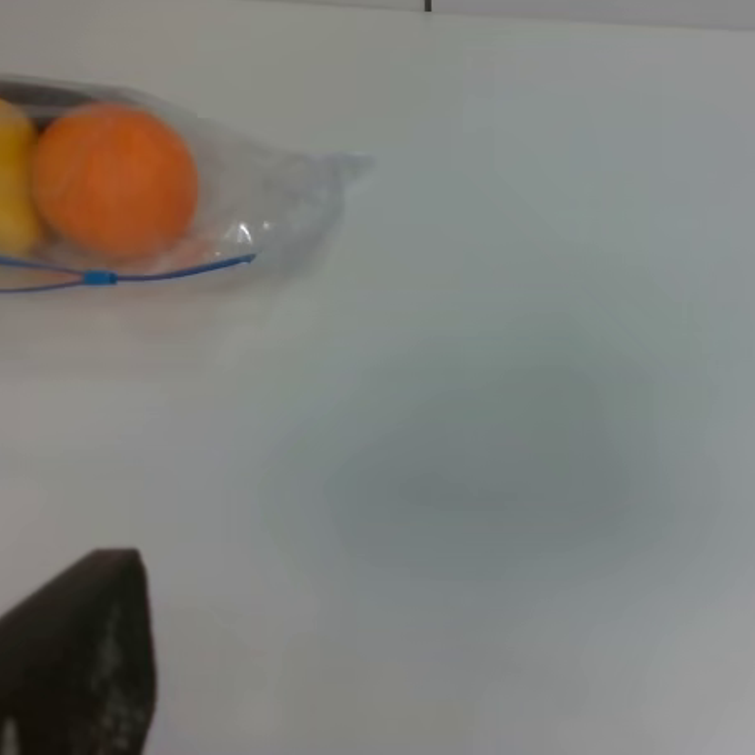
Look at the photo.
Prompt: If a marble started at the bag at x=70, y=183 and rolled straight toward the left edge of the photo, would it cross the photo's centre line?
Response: no

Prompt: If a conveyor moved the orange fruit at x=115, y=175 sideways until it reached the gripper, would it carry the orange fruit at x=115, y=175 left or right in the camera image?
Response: right

